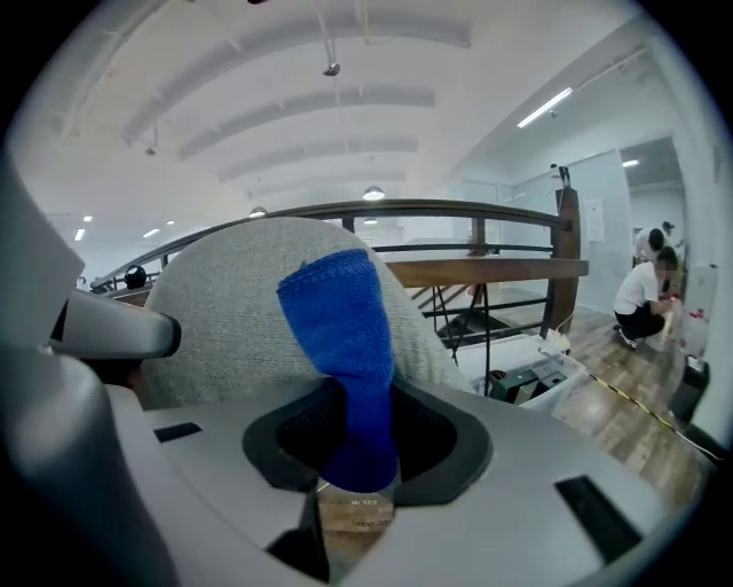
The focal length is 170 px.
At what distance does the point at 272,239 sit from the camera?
13.7cm

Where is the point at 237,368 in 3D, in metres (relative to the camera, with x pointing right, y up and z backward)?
(-0.121, -0.071, -0.133)

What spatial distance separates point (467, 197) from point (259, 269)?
4.27 metres

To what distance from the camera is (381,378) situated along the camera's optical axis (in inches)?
3.60

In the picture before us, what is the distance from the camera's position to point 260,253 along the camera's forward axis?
0.14m

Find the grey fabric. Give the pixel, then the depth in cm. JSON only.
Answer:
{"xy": [218, 321], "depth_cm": 13.3}

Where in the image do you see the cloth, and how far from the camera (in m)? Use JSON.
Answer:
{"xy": [343, 344], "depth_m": 0.091}

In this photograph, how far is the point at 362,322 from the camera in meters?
0.09

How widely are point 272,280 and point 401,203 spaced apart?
795 millimetres

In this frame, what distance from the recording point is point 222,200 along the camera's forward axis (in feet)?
12.84

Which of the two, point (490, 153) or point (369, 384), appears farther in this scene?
point (490, 153)

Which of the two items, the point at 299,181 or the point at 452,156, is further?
the point at 299,181

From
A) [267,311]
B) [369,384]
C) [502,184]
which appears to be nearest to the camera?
[369,384]

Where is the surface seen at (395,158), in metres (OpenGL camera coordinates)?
(0.768, 3.684, -4.059)

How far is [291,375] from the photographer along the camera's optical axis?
13.0 centimetres

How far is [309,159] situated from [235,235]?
524.7 centimetres

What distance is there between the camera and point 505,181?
2888mm

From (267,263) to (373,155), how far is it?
5.23 metres

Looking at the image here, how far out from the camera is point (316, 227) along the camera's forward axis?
0.14m
